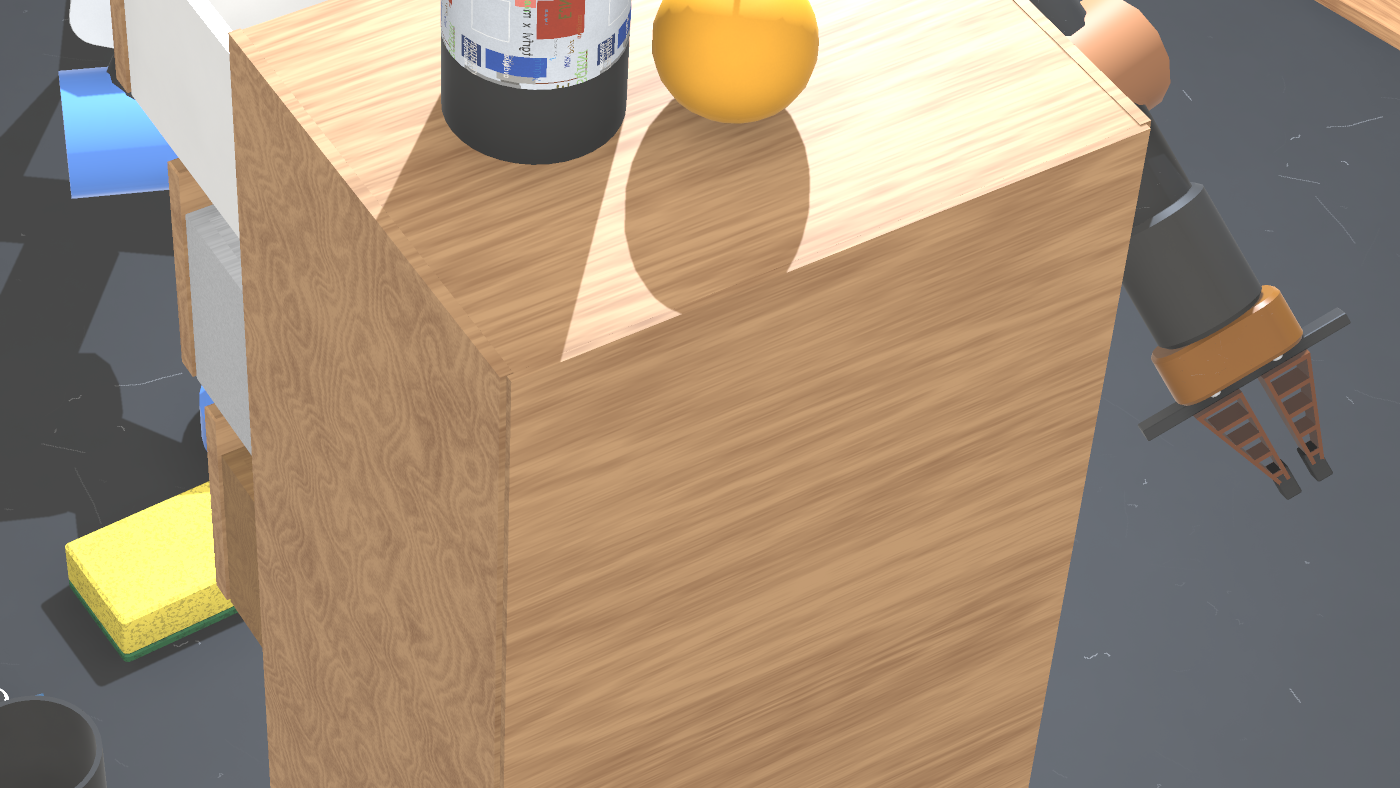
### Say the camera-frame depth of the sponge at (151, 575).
Around 6.6 ft

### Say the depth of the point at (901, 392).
Around 5.0 ft

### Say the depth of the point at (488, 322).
Around 4.6 ft

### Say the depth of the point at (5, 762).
Around 6.2 ft

